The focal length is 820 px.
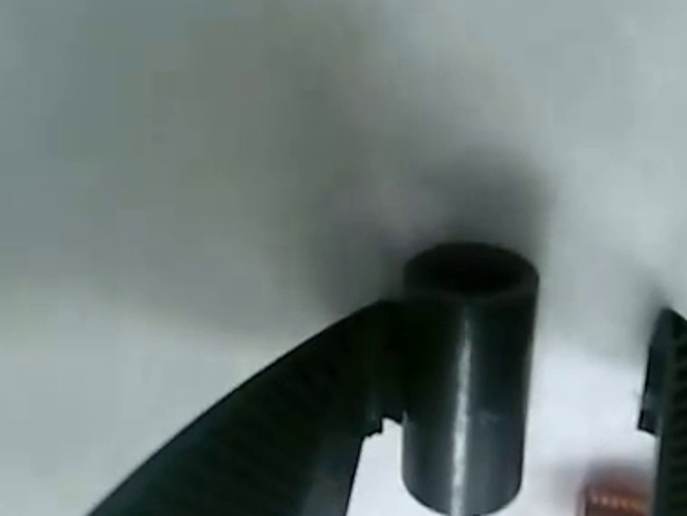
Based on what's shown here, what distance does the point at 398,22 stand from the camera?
104 millimetres

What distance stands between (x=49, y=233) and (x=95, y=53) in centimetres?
2.8

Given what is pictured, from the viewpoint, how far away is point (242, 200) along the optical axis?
119mm

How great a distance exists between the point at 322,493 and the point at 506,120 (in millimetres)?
53

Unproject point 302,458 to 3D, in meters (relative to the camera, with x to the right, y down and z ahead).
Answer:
(-0.005, 0.023, 0.099)

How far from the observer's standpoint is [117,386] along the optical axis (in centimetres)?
13.3

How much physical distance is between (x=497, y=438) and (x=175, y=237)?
0.054 m

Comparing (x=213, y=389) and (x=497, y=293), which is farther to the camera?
(x=213, y=389)

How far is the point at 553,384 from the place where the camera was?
12.5cm

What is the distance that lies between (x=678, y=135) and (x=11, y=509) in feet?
0.400

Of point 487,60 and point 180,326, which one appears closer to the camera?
point 487,60

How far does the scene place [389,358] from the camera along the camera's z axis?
0.122 meters

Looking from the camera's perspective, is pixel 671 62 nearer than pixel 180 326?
Yes

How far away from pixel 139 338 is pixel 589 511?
0.075 metres

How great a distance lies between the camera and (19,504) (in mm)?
146

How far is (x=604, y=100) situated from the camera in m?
0.104

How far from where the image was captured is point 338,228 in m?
0.119

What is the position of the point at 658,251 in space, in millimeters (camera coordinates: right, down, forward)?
(45, -1, 112)

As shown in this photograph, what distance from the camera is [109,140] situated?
0.118m

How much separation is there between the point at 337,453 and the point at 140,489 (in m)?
0.024

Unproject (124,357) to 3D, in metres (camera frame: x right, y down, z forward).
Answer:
(-0.033, 0.015, 0.131)
